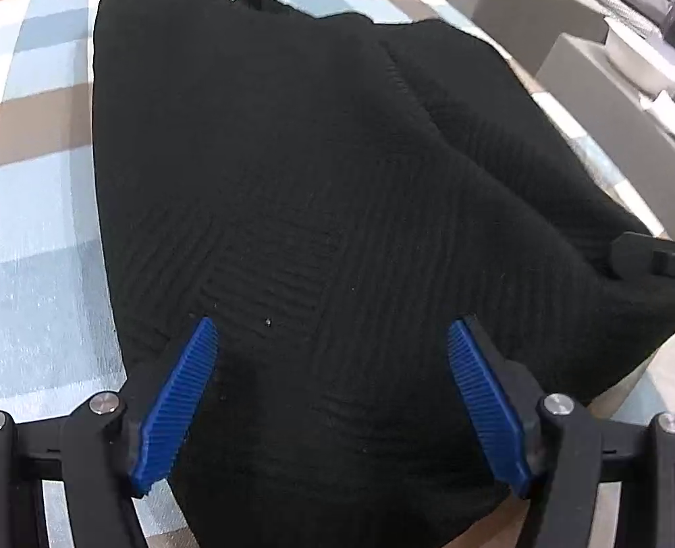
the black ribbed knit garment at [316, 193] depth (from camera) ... 8.7 inches
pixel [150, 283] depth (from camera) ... 6.7 inches
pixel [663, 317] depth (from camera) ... 5.7 inches
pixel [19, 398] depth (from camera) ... 5.8 inches
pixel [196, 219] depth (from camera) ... 7.6 inches
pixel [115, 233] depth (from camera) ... 6.9 inches
